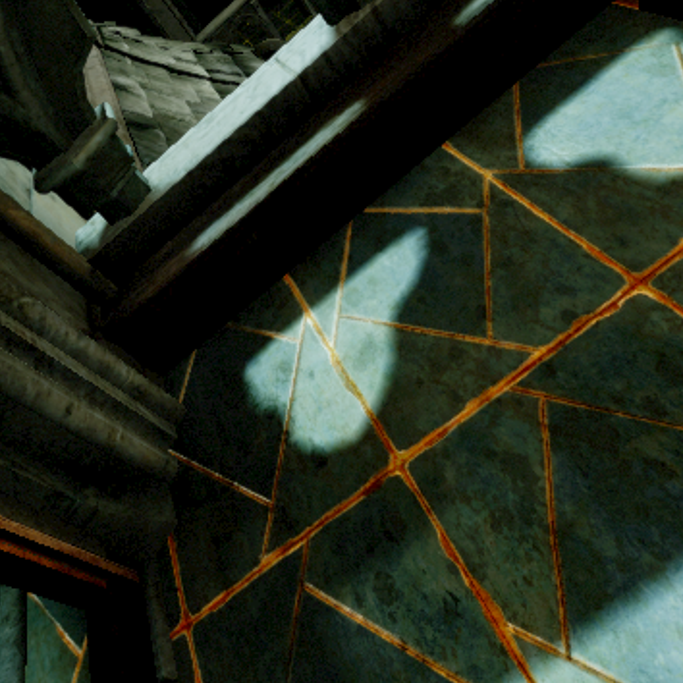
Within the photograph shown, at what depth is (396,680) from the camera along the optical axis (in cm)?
100

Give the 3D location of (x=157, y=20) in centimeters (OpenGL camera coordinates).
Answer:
(-376, 649, -1406)

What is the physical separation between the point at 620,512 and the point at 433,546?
34 centimetres

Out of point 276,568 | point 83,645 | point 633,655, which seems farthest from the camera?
point 83,645

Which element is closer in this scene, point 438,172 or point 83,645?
point 83,645

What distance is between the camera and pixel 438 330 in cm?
145

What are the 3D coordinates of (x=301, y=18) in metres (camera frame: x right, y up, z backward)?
(-0.85, 7.33, -15.60)

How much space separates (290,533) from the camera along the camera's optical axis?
1324 millimetres

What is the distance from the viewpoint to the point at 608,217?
4.51 ft

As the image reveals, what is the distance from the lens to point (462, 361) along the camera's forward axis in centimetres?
135

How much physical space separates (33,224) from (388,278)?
39.1 inches

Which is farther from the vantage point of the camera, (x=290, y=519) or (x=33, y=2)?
(x=33, y=2)

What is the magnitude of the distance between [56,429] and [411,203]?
111 cm

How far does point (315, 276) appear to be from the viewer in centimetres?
185

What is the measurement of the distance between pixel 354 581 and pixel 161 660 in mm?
489

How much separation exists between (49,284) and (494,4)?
4.65 ft

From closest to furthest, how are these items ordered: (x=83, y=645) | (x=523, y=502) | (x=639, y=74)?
1. (x=523, y=502)
2. (x=83, y=645)
3. (x=639, y=74)

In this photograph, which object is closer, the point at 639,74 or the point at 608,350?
the point at 608,350

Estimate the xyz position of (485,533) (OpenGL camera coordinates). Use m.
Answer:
(0.26, -0.35, -1.08)

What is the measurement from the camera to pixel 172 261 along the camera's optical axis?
74.5 inches

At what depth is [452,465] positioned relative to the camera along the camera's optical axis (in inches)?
47.4

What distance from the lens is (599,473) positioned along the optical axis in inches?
40.6

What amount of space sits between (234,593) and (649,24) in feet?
5.79
